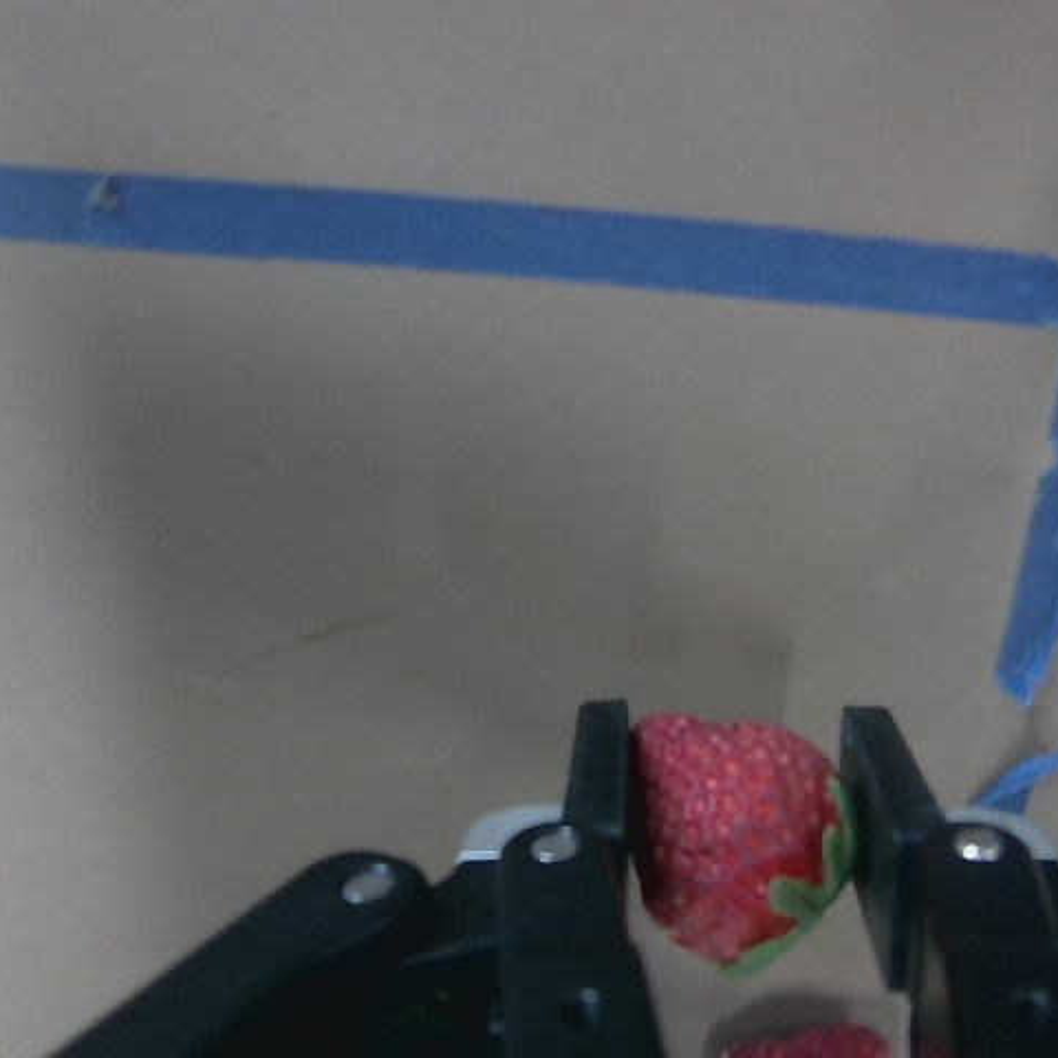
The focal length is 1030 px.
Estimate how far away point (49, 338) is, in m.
0.145
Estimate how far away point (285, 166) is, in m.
0.137
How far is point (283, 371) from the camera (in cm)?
14.6
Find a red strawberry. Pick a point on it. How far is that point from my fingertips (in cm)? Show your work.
Where the fingertips would meet: pixel (737, 775), depth: about 15.9 cm
Red strawberry: pixel (741, 836), depth: about 12.9 cm
Ahead = object depth - fingertip depth = 12.9 - 15.9 = -3.0 cm
Right of the fingertips: about -0.2 cm
Down from the fingertips: about 0.0 cm
Distance = sqrt(ahead^2 + right^2 + down^2) = sqrt((-3.0)^2 + (-0.2)^2 + 0.0^2) = 3.0 cm
